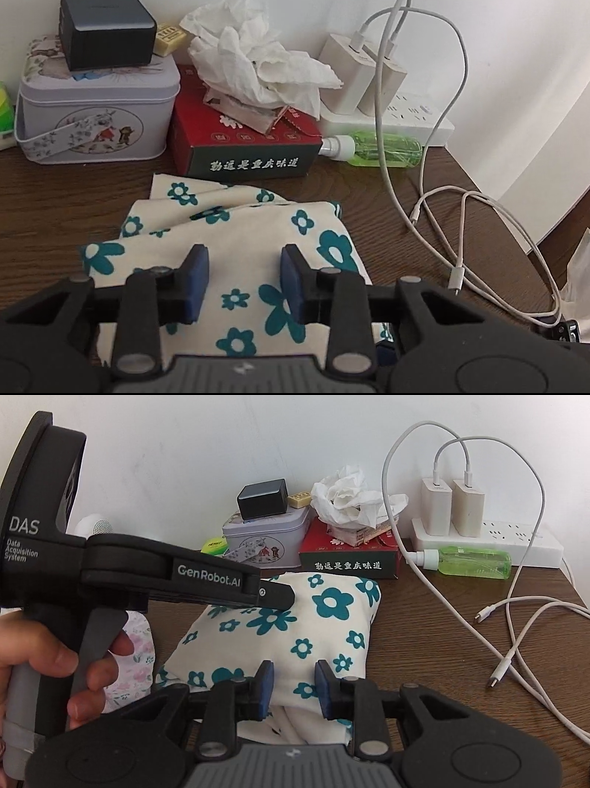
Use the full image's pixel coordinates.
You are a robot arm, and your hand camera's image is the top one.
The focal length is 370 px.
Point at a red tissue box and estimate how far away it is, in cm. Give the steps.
Pixel: (246, 147)
Edges: (172, 118), (322, 144)
Span in pixels = sqrt((322 - 172)^2 + (144 - 118)^2) = 152 px
Actual span: about 11.2 cm
Distance from the camera = focal length * actual span / span in pixels = 370 * 11.2 / 152 = 27.3 cm
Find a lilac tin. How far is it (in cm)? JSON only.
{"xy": [97, 108], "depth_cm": 21.2}
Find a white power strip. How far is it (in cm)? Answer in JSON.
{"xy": [418, 118], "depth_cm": 38.4}
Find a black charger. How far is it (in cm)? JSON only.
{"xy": [107, 36], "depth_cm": 19.7}
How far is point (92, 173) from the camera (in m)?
0.23
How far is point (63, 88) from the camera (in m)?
0.19
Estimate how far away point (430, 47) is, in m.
0.38
